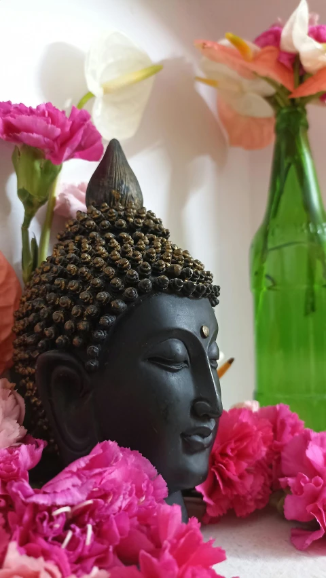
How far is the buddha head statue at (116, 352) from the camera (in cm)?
42.0
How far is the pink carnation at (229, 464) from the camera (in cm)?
46.1
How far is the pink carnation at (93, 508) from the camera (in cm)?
37.4
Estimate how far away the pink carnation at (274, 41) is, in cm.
56.3
